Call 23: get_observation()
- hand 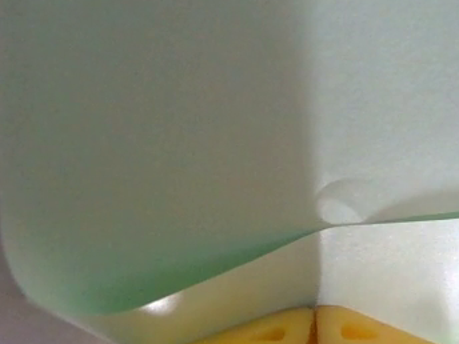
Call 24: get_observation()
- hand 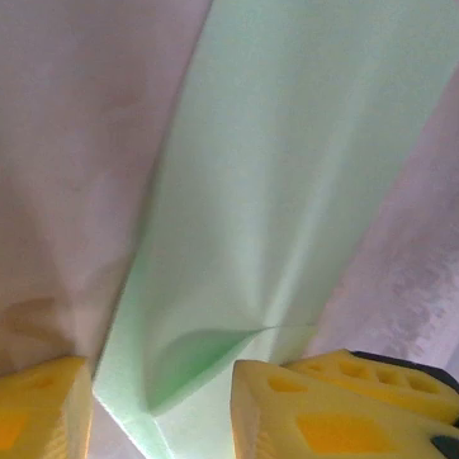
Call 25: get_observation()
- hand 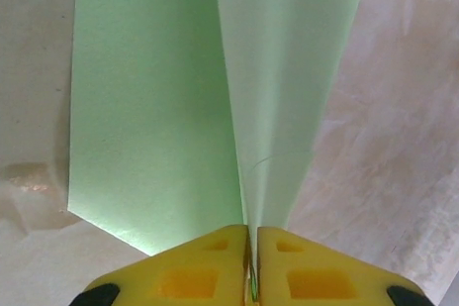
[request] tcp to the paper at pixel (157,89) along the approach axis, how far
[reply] about 1.0 inches
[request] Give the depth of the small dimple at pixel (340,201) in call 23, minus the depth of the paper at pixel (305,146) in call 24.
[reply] -1.3 inches
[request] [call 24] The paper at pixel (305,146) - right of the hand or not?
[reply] yes
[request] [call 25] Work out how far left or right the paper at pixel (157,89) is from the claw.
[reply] left 1.0 inches
